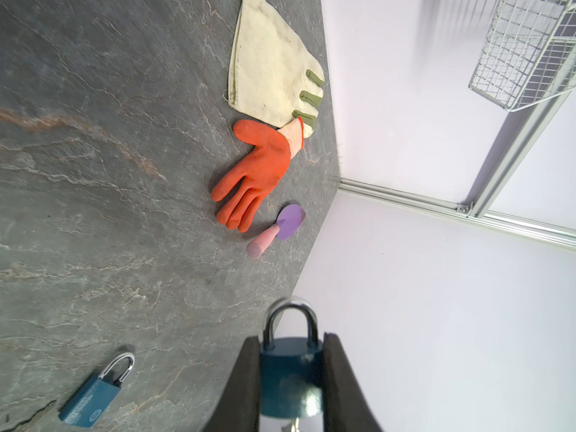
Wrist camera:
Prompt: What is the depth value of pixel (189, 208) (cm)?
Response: 28.6 cm

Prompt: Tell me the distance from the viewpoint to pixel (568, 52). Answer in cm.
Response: 34.8 cm

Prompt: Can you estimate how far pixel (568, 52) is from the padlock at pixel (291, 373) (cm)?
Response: 55.1 cm

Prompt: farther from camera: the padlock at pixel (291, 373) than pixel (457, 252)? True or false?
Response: false

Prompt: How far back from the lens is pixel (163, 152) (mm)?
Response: 240 mm

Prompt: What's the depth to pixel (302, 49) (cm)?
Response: 39.3 cm

